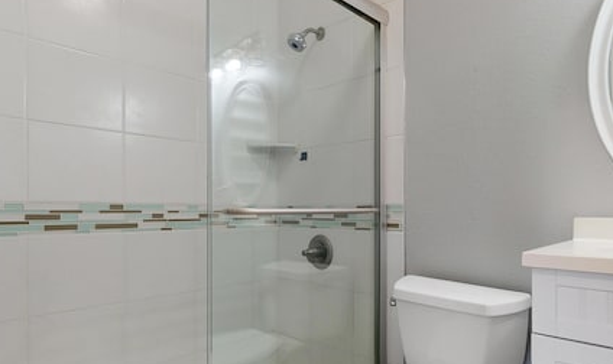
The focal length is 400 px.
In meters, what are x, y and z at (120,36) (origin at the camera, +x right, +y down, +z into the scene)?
(-0.75, -0.59, 1.82)

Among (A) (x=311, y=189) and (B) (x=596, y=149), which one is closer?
(B) (x=596, y=149)

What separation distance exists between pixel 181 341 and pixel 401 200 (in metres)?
1.22

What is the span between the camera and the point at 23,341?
1524mm

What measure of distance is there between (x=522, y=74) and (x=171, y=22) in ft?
5.06

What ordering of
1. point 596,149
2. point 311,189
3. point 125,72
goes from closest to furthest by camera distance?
point 596,149, point 311,189, point 125,72

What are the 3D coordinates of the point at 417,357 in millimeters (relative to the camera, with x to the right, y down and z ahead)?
(377, 596, 1300)

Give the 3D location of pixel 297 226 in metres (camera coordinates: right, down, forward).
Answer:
(-0.03, 0.16, 1.46)

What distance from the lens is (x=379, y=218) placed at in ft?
5.75

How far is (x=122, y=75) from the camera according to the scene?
1.82m

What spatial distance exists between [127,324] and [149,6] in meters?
1.38

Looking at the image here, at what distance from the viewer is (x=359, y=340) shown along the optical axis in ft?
5.55

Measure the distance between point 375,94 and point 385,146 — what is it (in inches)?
9.2

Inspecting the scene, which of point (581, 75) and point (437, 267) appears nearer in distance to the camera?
point (581, 75)

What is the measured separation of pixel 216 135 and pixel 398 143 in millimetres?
817

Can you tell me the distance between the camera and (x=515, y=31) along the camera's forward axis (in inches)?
54.2

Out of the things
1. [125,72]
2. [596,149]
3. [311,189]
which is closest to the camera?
[596,149]

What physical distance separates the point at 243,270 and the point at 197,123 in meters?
0.97

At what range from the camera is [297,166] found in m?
1.47

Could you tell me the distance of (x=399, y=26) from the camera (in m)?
1.75

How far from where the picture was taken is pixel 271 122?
4.62 feet

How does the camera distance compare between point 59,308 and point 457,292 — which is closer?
point 457,292

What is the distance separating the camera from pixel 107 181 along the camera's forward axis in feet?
5.78
